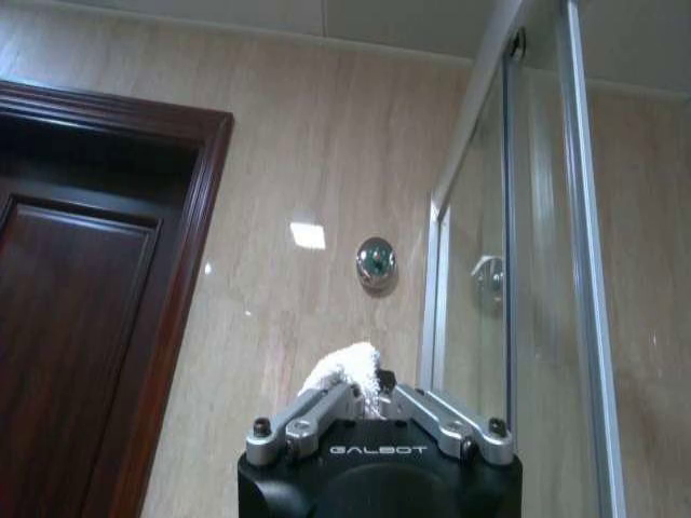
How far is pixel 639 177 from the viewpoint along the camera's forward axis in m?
0.813

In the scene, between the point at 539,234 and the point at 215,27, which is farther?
the point at 215,27

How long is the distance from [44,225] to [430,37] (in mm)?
1088

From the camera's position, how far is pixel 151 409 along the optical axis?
2.300 ft

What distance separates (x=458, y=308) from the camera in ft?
2.436

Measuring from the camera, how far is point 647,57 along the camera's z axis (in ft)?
2.521

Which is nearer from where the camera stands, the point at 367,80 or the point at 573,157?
the point at 573,157

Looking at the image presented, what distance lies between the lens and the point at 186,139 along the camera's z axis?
872 mm

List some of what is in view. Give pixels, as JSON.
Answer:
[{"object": "towel", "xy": [346, 367]}]

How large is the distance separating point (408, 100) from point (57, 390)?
101.3 cm

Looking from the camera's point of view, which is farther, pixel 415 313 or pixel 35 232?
pixel 35 232

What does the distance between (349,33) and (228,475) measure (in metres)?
0.837

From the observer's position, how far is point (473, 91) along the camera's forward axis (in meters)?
0.593

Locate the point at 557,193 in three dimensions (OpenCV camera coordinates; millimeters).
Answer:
(212, -55, 354)

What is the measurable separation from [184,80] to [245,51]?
17.3 cm

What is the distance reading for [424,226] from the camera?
32.19 inches

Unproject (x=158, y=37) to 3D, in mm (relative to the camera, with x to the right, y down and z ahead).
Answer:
(-530, -479, 971)

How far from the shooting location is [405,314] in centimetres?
76.4
